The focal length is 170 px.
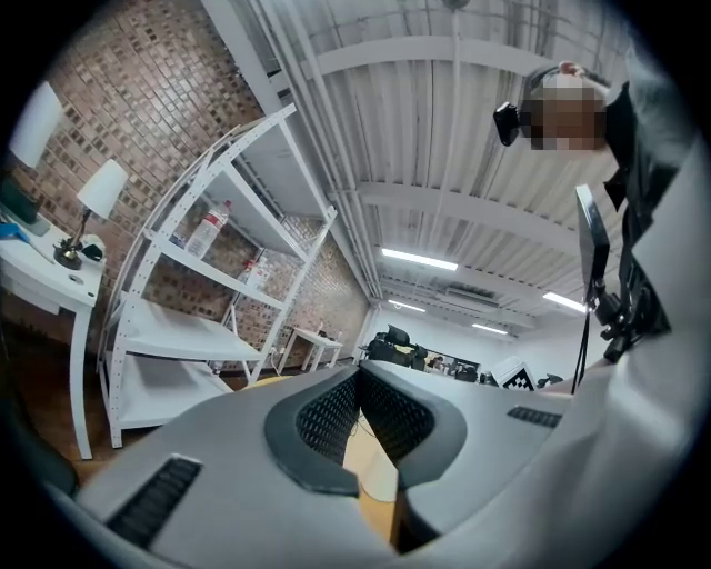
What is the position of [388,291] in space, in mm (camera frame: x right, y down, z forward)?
(932, 232, 4914)

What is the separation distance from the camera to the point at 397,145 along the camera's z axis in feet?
4.899

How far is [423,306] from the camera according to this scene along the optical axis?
4575 millimetres

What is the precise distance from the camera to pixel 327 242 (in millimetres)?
2519

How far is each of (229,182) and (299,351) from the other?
253.5cm

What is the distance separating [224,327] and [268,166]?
4.368 ft

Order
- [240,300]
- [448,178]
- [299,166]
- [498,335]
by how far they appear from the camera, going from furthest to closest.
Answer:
1. [498,335]
2. [448,178]
3. [240,300]
4. [299,166]

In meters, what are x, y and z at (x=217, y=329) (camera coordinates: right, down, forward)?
(-1.066, 0.349, 1.040)

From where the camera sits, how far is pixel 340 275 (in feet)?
10.555

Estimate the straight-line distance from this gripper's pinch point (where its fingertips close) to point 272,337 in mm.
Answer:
1265

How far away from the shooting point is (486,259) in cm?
251.4

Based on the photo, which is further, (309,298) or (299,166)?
(309,298)

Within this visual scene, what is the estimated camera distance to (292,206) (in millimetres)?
1373

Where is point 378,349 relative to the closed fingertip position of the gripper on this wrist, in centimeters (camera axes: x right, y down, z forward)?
(17.5, 50.9, 126.3)

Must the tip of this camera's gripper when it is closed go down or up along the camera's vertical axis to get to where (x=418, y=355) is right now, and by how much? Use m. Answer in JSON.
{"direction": "down", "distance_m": 0.788}

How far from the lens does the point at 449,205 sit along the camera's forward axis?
172.4 centimetres

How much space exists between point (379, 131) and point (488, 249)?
7.624ft

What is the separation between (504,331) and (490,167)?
459.3 cm

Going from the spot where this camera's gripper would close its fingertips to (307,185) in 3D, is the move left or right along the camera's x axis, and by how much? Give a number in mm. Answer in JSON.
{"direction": "left", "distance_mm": 353}

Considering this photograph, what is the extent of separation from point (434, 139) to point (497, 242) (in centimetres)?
176.2

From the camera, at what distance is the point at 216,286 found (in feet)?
3.749

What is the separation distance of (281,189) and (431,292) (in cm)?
403.6

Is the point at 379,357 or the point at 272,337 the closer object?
the point at 272,337

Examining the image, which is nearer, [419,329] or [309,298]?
[309,298]

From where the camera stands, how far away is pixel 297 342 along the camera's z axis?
95.77 inches

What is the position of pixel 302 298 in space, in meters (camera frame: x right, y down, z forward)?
(-0.775, 0.208, 2.330)

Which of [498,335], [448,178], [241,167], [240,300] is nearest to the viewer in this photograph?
[241,167]
